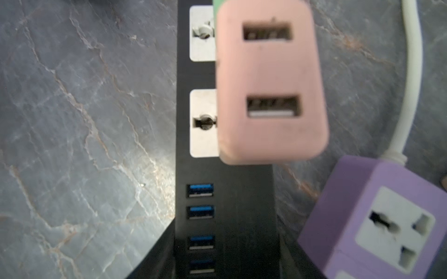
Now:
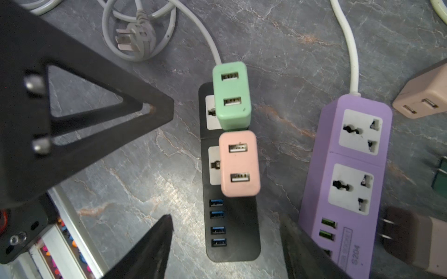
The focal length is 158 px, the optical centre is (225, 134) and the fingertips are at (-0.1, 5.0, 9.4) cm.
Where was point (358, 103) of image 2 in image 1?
[405, 182]
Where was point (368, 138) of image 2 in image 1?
[403, 244]
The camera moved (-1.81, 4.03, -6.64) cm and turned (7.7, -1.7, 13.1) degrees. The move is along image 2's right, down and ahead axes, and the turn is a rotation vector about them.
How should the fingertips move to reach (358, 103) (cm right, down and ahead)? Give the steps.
Same point in image 1: (405, 182)
Lens distortion: small
Corrected for the turn = (405, 182) rotated by (-7.7, 1.7, -13.1) degrees = (432, 162)
Parallax in x = 432 − 358 = 74 px
Pixels from centre = 432 − 225 = 207 px
Depth = (focal length × move right − pixels from centre × move ahead) ÷ parallax = (158 × (-1.81) − 207 × (-6.64)) ÷ 74 = (-285.98 − (-1374.48)) ÷ 74 = 1088.5 ÷ 74 = 14.7 cm
Right of the camera ≈ 12.5 cm
Down from the camera ≈ -2.7 cm
Offset = (right, down, depth) − fingertips = (12.5, -2.7, 14.7) − (-0.1, 5.0, 9.4) = (12.6, -7.7, 5.3) cm
If I closed now, would that point be between the fingertips? no
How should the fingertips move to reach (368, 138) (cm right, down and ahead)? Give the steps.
Same point in image 1: (403, 244)
Lens distortion: small
Corrected for the turn = (403, 244) rotated by (-7.7, 1.7, -13.1) degrees = (458, 232)
Parallax in y = 232 − 138 = 94 px
Pixels from centre = 232 − 134 = 98 px
Depth = (focal length × move down − pixels from centre × move ahead) ÷ parallax = (158 × 4.03 − 98 × (-6.64)) ÷ 94 = (636.74 − (-650.72)) ÷ 94 = 1287.46 ÷ 94 = 13.7 cm
Right of the camera = (x − centre x) × depth ÷ focal length = (368 − 225) × 13.7 ÷ 158 = 12.4 cm
Down from the camera = (y − centre y) × depth ÷ focal length = (138 − 134) × 13.7 ÷ 158 = 0.3 cm
Offset = (right, down, depth) − fingertips = (12.4, 0.3, 13.7) − (-0.1, 5.0, 9.4) = (12.5, -4.7, 4.3) cm
If I closed now, would that point be between the fingertips? no
